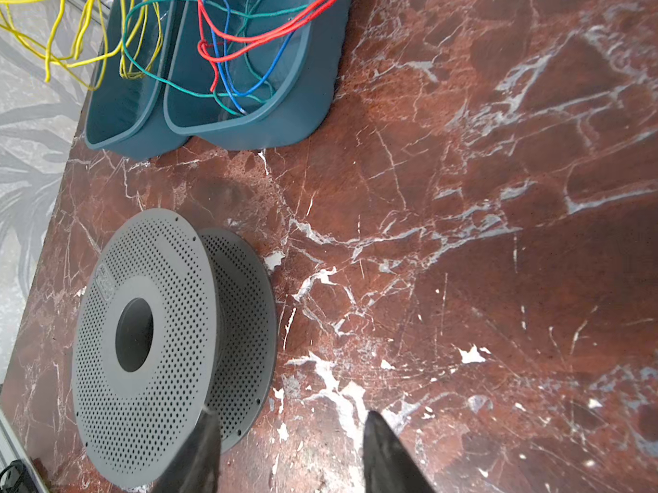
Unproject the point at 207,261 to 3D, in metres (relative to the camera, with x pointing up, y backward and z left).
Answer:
(-0.010, -0.221, 0.087)

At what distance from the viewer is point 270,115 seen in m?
0.23

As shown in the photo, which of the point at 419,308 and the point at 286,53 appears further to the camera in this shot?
the point at 286,53

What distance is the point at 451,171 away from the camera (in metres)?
0.22

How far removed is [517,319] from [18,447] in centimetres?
67.2

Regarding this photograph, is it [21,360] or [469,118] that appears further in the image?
[21,360]

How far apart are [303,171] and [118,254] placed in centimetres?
18.5

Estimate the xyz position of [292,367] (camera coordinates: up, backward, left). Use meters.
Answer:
(-0.087, -0.250, 0.030)

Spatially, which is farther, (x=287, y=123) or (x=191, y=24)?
(x=191, y=24)

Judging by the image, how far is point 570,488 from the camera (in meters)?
0.17

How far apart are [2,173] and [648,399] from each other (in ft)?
2.77

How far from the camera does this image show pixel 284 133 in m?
0.26

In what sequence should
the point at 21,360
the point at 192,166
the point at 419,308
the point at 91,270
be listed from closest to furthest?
the point at 419,308 → the point at 192,166 → the point at 91,270 → the point at 21,360

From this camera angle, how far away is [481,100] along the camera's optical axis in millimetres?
222

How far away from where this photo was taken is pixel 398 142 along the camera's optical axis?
0.799 ft

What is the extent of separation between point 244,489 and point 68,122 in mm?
718

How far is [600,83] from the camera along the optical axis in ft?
0.64

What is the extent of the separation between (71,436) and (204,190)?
34.5 centimetres

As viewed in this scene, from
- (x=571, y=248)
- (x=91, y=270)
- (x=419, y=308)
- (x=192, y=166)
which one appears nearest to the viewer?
(x=571, y=248)

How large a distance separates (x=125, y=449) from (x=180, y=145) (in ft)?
0.96

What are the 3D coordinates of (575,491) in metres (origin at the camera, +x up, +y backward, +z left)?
(-0.106, -0.170, -0.113)

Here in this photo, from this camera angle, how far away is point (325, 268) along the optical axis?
0.830ft

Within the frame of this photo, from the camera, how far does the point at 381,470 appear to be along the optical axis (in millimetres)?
77
